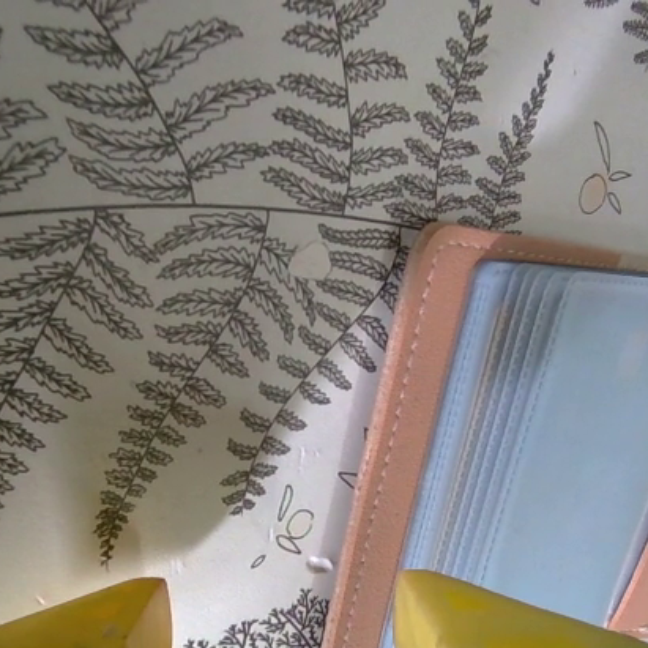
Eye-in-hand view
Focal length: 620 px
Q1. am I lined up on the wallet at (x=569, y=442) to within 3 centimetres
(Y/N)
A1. N

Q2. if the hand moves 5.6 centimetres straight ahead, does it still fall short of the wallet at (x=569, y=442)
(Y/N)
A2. N

